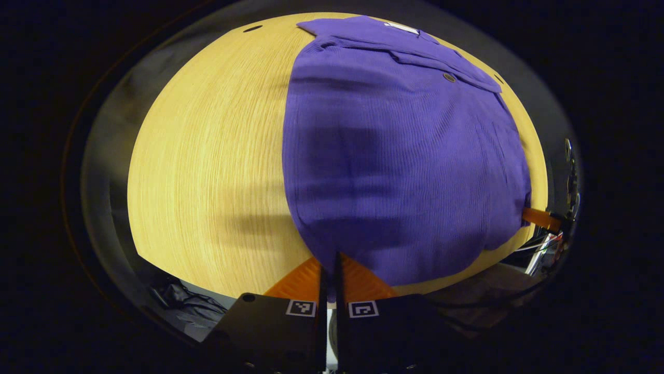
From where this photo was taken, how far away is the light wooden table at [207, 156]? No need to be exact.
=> I'd estimate 167 mm.
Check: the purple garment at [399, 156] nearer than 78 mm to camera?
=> No.
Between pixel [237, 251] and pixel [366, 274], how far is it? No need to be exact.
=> Approximately 143 mm.
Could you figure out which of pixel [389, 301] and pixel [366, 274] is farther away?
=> I'd go with pixel [366, 274].
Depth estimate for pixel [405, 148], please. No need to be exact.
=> Around 150 mm.
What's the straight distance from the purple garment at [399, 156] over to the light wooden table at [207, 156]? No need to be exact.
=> I get 228 mm.
